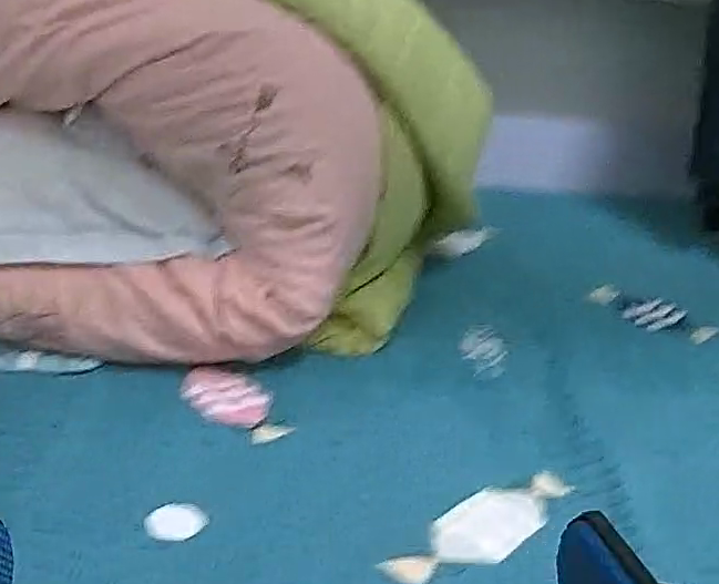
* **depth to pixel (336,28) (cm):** 67.3
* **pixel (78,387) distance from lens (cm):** 64.1
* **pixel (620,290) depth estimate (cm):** 85.5
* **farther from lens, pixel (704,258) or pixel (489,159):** pixel (489,159)
